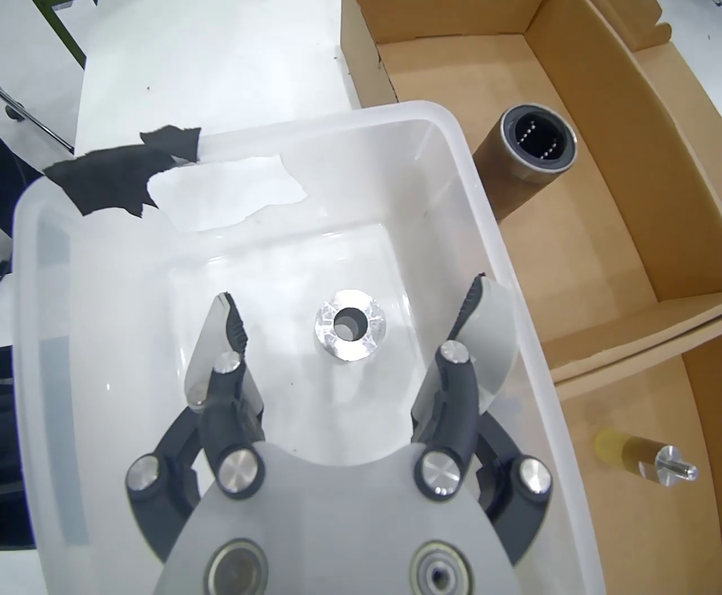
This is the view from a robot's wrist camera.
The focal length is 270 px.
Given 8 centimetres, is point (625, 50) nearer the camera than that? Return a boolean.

false

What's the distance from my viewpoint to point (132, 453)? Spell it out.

seventeen centimetres

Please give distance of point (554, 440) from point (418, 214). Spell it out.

thirteen centimetres

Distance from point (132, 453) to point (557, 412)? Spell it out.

twenty-five centimetres

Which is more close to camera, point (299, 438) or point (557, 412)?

point (557, 412)

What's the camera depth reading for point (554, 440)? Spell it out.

nine centimetres

